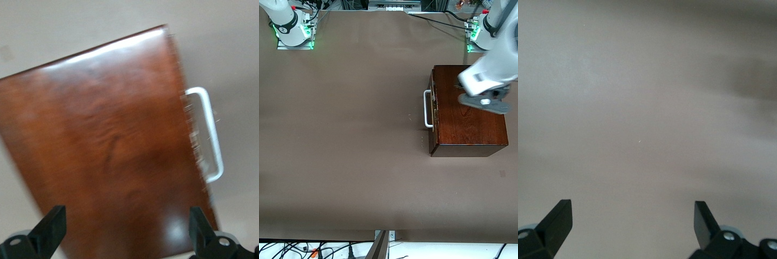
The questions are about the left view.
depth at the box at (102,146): 29.1 centimeters
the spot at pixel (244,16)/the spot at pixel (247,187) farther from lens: The spot at pixel (247,187)
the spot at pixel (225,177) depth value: 51.9 centimeters
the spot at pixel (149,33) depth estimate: 24.9 centimeters
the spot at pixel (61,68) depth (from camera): 26.6 centimeters
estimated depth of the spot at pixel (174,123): 27.5 centimeters
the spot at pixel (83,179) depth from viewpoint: 30.7 centimeters
